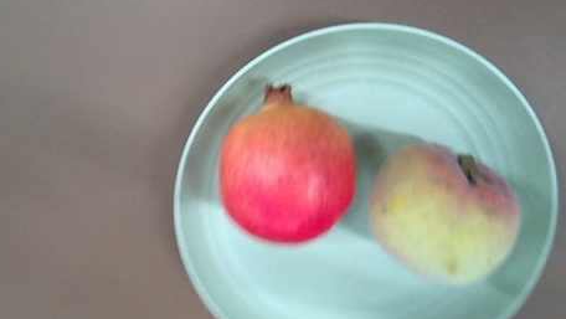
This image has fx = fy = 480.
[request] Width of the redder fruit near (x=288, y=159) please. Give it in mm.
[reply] Roughly 75 mm
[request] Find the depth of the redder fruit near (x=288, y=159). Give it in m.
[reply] Roughly 0.240 m
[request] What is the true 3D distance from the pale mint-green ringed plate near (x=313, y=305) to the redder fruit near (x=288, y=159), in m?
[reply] Roughly 0.130 m
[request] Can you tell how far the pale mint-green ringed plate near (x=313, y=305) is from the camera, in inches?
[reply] Roughly 12.8 in
